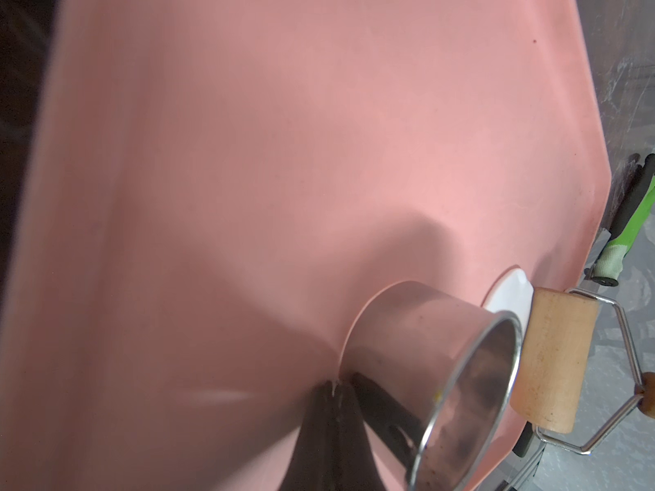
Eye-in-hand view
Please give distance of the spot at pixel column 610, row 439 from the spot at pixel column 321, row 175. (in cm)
78.9 centimetres

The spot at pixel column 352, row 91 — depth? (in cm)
7.1 centimetres

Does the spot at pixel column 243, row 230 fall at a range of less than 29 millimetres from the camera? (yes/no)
no

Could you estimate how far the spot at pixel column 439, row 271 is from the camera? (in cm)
12.1 centimetres

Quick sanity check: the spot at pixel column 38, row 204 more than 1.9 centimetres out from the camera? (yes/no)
yes

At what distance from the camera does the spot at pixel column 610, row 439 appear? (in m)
0.517 metres

